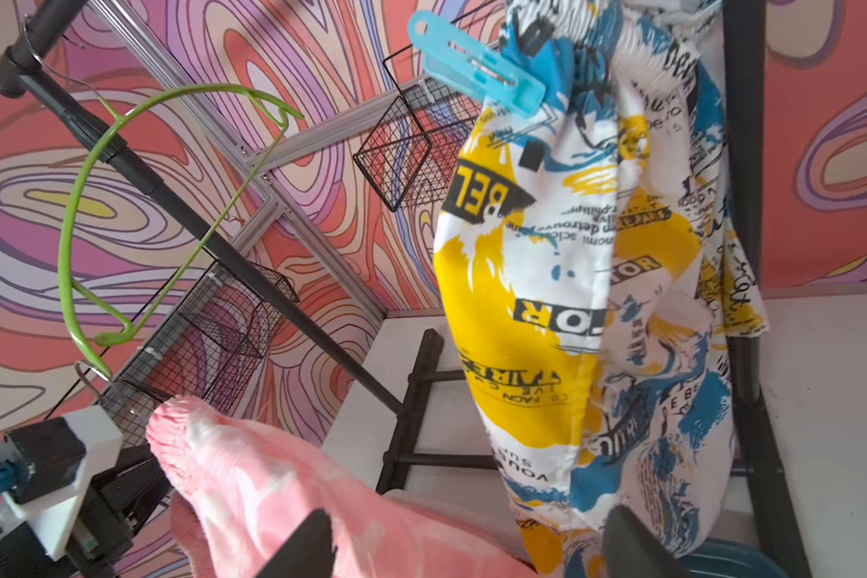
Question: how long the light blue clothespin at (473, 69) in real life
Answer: 5.5 cm.

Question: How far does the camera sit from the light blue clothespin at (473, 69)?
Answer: 14.7 cm.

